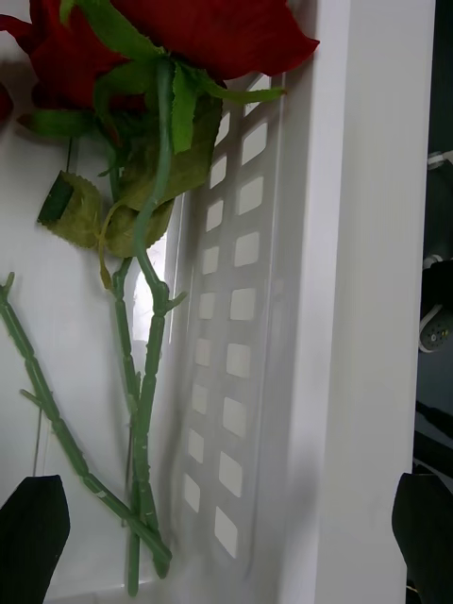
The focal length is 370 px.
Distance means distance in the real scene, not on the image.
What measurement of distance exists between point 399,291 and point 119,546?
0.264 meters

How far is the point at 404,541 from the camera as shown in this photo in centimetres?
9.1

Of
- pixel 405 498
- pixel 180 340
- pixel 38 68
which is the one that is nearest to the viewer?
pixel 405 498

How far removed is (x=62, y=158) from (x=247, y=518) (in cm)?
19.7

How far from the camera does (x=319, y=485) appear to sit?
0.439 feet

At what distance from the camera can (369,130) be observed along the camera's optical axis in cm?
28.9

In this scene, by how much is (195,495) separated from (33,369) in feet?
0.347

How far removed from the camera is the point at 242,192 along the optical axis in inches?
6.96

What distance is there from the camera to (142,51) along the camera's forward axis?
134 mm

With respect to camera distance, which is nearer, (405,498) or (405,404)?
(405,498)

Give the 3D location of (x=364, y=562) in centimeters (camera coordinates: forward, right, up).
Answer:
(27.5, 10.7, -19.4)

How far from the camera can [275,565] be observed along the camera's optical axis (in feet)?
0.431

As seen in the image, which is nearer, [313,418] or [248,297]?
[313,418]

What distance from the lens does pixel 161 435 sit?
212mm

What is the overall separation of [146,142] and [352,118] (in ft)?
0.618

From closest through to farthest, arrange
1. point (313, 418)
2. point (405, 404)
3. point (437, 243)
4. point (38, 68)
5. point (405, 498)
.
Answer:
point (405, 498)
point (313, 418)
point (38, 68)
point (405, 404)
point (437, 243)

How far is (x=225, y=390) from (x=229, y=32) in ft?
0.464

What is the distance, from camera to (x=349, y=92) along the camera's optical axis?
0.928ft

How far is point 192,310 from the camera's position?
21.3 centimetres

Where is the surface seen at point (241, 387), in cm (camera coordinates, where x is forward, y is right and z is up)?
(16.2, 0.8, -3.7)

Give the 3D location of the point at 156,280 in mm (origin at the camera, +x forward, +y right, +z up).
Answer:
(206, -36, 13)

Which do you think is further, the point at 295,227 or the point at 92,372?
the point at 92,372

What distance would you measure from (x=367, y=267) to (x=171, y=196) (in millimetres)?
174
